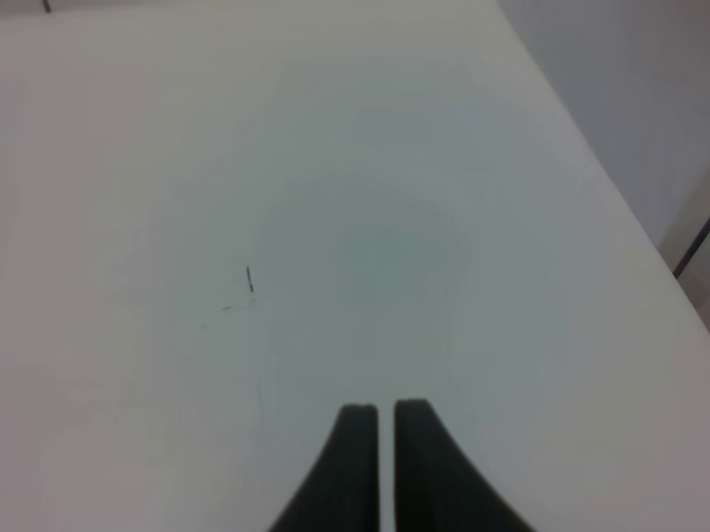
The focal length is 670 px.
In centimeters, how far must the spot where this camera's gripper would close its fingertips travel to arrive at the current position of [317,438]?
25.4

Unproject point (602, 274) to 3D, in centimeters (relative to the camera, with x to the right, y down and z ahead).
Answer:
(16.2, 0.3, 43.6)

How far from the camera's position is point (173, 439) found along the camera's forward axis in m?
0.36

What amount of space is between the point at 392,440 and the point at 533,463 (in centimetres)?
27.5

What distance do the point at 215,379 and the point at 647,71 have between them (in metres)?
0.34

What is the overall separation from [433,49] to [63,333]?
1.277 ft

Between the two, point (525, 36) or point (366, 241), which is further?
point (525, 36)

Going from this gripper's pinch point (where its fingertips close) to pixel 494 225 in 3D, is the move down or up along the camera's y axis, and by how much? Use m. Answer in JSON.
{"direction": "up", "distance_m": 0.062}

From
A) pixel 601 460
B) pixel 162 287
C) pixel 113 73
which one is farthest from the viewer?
pixel 113 73

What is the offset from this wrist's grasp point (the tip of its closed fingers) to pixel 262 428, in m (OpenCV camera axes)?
(-0.054, 0.057, 0.250)

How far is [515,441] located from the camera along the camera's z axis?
364mm

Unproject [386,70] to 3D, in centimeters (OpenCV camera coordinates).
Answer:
(2.9, -17.2, 57.8)

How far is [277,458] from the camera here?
35.9 cm

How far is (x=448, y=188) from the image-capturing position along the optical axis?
0.49 m

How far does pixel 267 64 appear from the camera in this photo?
581 millimetres

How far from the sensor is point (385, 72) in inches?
22.66

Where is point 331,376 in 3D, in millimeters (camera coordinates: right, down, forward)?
(-13, 62, 390)

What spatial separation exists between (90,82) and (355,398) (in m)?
0.36

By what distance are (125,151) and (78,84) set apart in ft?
0.32

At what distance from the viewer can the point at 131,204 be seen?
474 millimetres

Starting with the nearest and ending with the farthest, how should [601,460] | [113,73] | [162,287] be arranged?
[601,460]
[162,287]
[113,73]

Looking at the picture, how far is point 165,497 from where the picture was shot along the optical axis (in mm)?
345

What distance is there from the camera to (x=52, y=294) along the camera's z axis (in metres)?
0.42

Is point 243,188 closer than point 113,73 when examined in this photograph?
Yes

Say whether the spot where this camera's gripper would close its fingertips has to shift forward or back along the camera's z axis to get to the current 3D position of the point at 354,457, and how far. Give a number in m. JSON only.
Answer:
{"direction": "back", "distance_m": 0.024}

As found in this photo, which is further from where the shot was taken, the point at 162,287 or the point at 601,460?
the point at 162,287

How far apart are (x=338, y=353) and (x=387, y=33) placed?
342 mm
